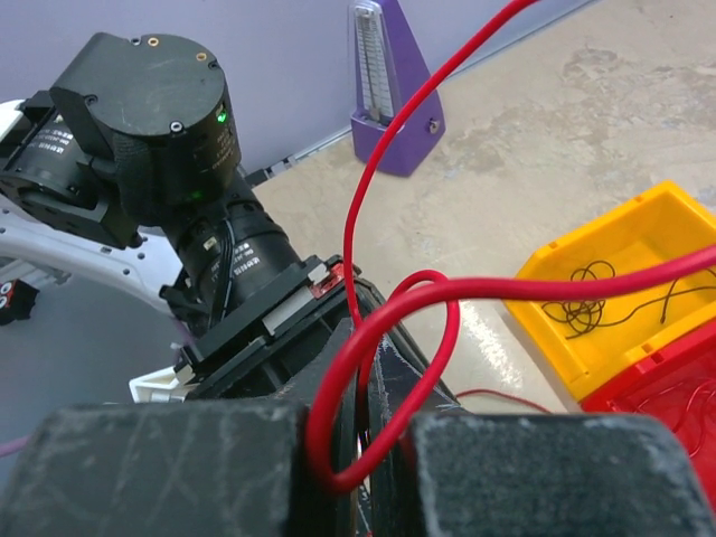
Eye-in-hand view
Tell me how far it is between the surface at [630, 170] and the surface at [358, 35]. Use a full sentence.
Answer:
The direct distance between the surface at [630, 170] and the surface at [358, 35] works out to 13.4 in.
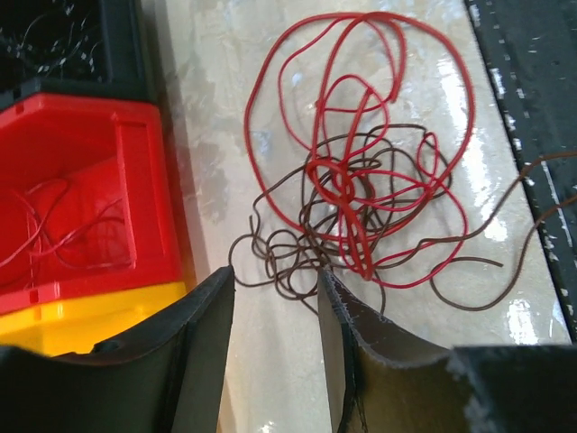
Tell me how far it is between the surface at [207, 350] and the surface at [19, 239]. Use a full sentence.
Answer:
The direct distance between the surface at [207, 350] and the surface at [19, 239] works out to 11.2 in.
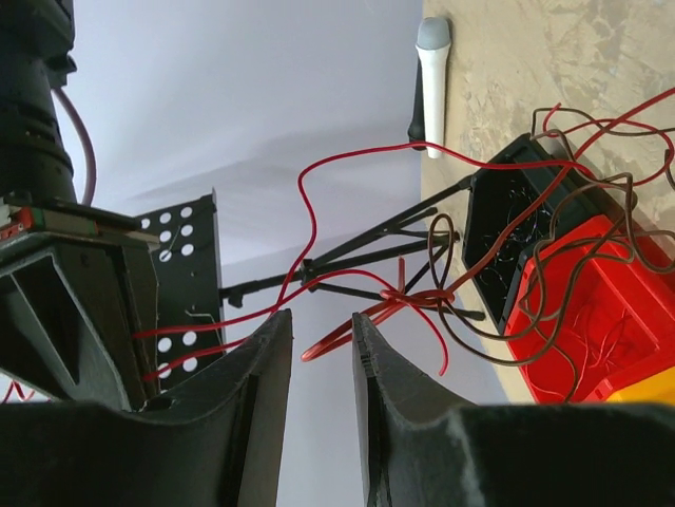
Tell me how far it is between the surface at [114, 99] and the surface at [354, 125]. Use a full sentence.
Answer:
The direct distance between the surface at [114, 99] and the surface at [354, 125] works out to 17.6 in.
